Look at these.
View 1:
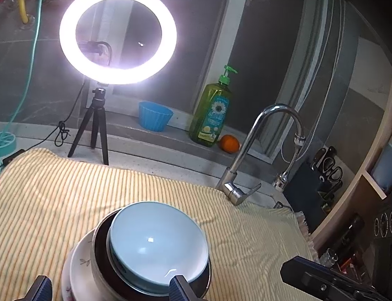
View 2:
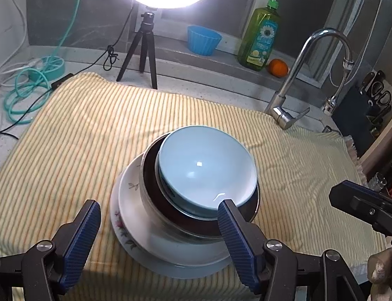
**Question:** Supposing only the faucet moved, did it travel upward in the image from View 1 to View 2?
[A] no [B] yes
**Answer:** [B]

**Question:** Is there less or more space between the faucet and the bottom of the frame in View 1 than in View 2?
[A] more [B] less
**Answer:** [B]

